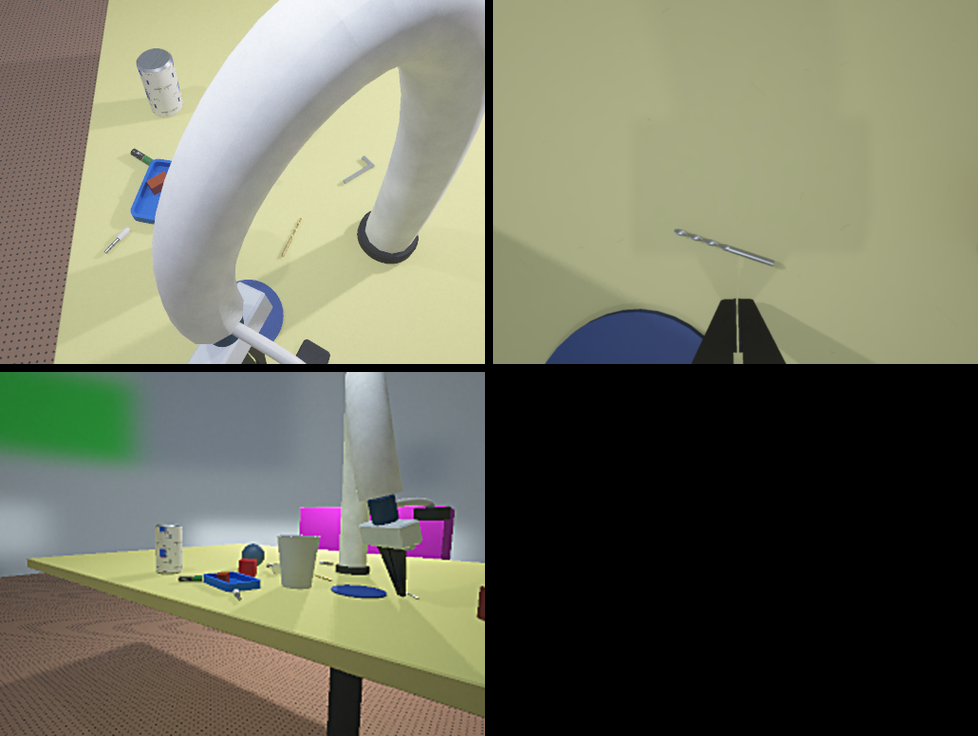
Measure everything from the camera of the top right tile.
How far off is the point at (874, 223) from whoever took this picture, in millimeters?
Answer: 138
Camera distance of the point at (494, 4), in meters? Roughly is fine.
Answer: 0.15
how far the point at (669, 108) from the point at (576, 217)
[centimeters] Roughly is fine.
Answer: 8
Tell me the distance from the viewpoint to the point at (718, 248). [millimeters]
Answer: 138
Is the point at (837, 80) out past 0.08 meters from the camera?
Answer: yes
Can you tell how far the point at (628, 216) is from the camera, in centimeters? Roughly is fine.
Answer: 14
